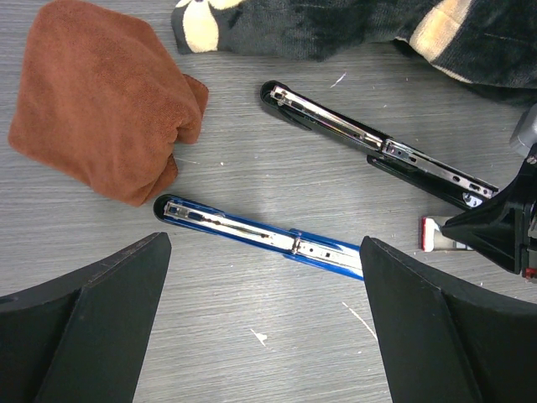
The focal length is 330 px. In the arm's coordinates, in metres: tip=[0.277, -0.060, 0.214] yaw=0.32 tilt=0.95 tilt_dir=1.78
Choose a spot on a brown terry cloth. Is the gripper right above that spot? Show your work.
Brown terry cloth: pixel (106, 102)
Where the gripper would land: (239, 230)
Offset right in the image ≈ -0.109 m
Offset up in the image ≈ 0.100 m
Image right, in the arm's axes = (cos(yaw), sin(yaw)) = (cos(0.32), sin(0.32)) = (0.949, 0.315)
Image up, in the arm's axes = (-sin(yaw), cos(yaw)) = (-0.315, 0.949)
Move = offset right × image right + offset up × image up = -0.109 × (0.949, 0.315) + 0.100 × (-0.315, 0.949) = (-0.135, 0.061) m
Target = tip + move = (0.277, -0.060) + (-0.135, 0.061) = (0.142, 0.001) m
Distance to move = √((-0.135)² + 0.061²) = 0.148 m
Lined up (within 0.02 m)? 0.148 ≥ 0.02, so no
